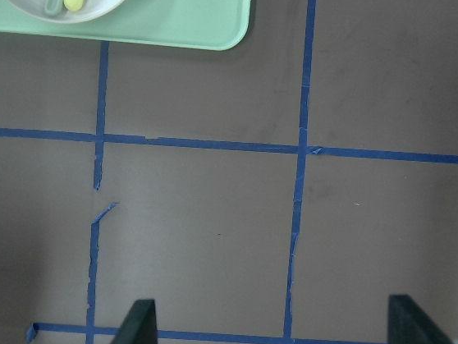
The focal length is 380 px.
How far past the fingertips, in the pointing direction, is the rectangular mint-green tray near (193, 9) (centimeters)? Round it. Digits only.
31
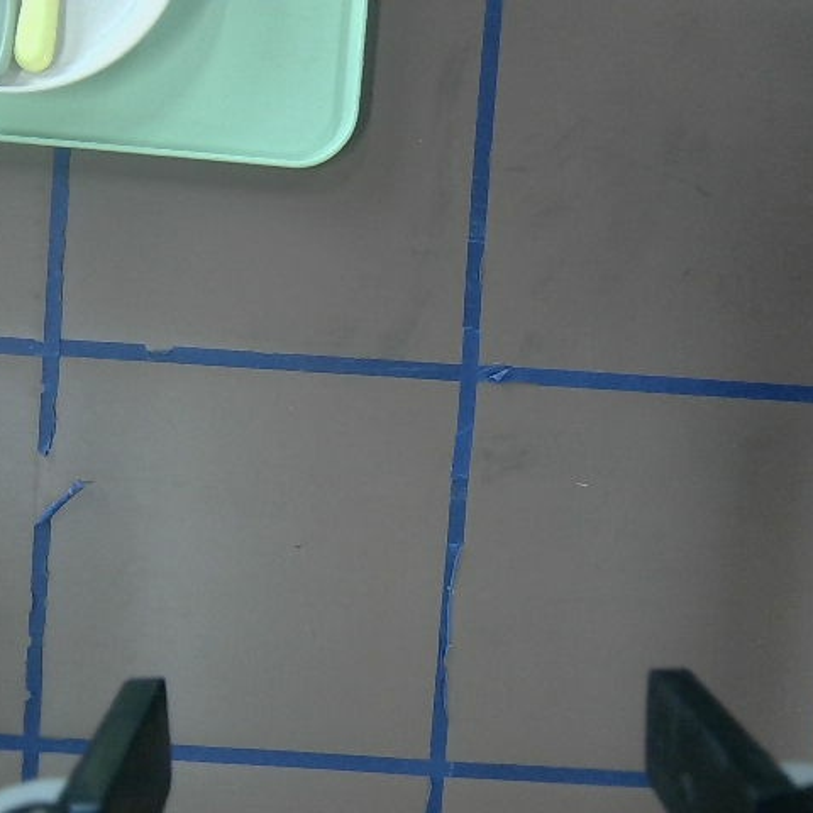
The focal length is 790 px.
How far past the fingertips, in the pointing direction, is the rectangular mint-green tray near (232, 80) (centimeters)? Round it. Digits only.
31
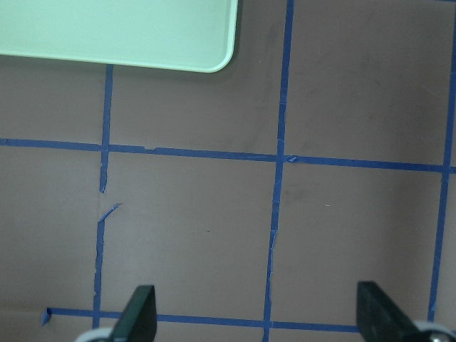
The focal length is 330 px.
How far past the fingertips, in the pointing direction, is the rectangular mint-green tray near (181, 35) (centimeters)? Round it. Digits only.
31
